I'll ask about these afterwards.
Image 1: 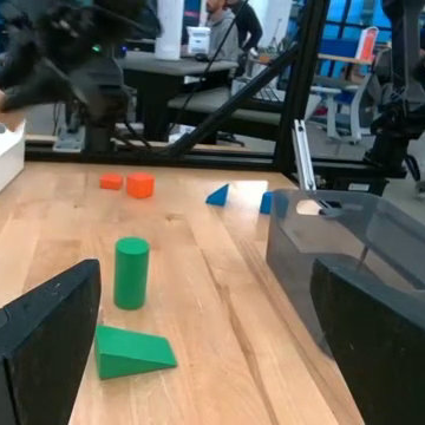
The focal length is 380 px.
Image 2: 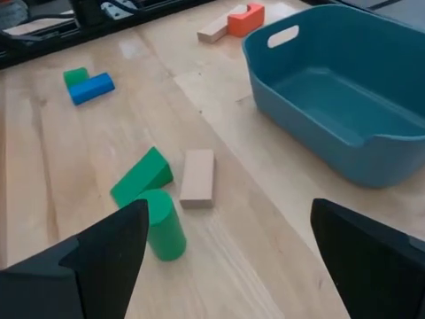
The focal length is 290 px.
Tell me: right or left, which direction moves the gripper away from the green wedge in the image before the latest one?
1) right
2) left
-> 1
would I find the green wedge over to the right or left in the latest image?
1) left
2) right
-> 1
